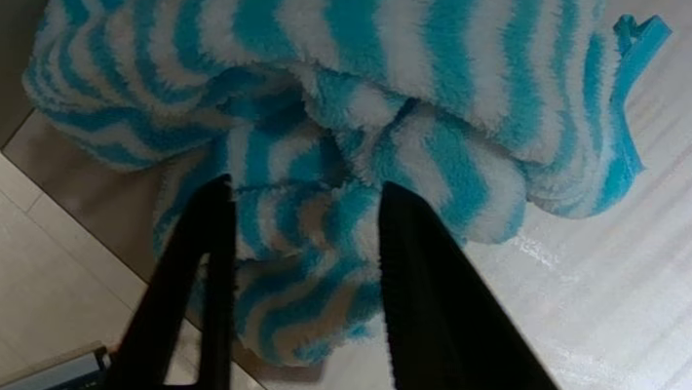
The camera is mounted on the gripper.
Looking through the camera, pixel (19, 116) is about 10.5 in away.
For pixel (577, 249) versus pixel (60, 291), closer to the camera is pixel (577, 249).
For pixel (265, 369) versus pixel (495, 62), the deeper object is pixel (265, 369).
Between pixel (315, 330) and pixel (48, 363), the more distant from the lens is pixel (48, 363).
Pixel (315, 330) and pixel (48, 363) sit about 38.4 in from each other.
